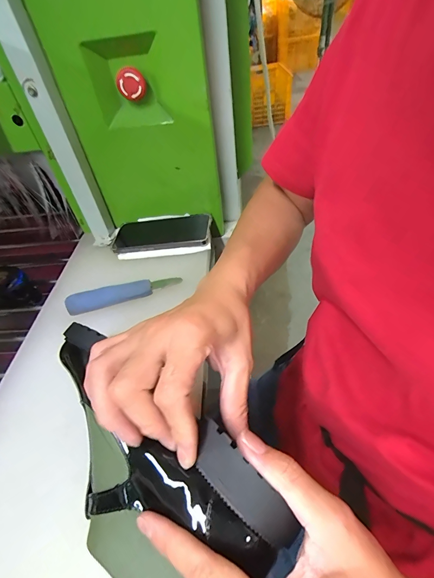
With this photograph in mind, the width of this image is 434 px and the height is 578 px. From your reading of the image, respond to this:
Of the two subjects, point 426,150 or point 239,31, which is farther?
point 239,31

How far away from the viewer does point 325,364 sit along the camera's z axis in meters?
0.31

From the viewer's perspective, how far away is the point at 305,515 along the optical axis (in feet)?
0.59

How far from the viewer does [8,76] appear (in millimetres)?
420

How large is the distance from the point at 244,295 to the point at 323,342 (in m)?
0.11

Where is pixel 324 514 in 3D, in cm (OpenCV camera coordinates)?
(6.3, 13.1, 17.9)

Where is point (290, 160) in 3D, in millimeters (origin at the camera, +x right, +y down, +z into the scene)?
(83, -145, 348)

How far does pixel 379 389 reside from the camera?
25.4 cm

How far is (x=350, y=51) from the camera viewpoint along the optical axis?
25.5 cm

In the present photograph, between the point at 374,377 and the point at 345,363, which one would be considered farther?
the point at 345,363

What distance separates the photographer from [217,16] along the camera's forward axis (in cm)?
39.4

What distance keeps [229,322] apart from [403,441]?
0.512 feet

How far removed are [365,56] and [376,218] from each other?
0.13m

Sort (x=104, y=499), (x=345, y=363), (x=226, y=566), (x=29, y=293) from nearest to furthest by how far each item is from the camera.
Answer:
(x=226, y=566), (x=104, y=499), (x=345, y=363), (x=29, y=293)

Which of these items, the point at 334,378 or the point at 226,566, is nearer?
the point at 226,566

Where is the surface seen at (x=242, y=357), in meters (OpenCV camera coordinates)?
(0.020, 0.055, 0.247)

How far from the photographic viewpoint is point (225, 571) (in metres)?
0.17

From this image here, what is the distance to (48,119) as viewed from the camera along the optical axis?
0.43 m

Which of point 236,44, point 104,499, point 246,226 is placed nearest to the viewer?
point 104,499

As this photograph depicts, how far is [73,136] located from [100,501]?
1.495 ft

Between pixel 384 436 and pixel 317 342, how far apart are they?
0.11m

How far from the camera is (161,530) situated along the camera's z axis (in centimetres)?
18.8

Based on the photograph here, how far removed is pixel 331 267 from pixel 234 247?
107 mm
